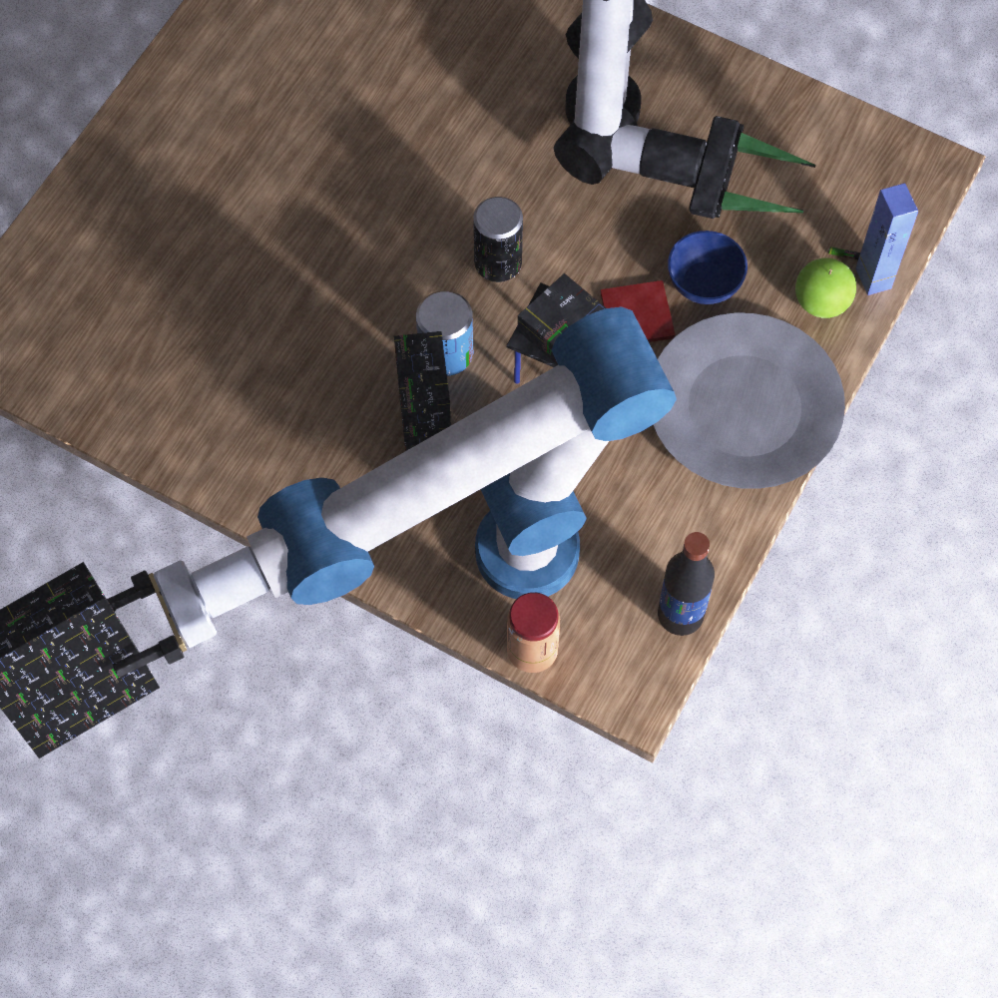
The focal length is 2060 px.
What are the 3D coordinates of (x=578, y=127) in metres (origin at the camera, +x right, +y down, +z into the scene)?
(0.108, -0.506, 2.799)

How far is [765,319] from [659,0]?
4.230 ft

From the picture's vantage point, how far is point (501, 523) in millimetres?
2475

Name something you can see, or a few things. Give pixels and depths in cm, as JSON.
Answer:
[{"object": "jar", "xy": [533, 632], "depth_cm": 249.4}, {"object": "box", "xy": [886, 239], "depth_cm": 269.5}]

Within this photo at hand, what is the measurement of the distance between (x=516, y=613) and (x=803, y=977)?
966mm

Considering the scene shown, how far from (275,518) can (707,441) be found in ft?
2.143

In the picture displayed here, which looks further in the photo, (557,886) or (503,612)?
(557,886)

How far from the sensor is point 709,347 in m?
2.786

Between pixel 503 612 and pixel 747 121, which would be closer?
pixel 503 612

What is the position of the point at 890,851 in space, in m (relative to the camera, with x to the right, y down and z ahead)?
(0.611, 0.550, 3.208)

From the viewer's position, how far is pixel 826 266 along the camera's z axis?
276.4cm

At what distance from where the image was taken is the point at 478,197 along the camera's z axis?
289.5 cm

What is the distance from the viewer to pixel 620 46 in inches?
106.61

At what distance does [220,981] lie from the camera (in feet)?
10.254

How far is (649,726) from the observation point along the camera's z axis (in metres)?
2.578

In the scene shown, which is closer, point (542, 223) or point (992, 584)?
point (542, 223)

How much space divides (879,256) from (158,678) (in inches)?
53.32

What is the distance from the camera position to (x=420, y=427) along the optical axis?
263.0cm
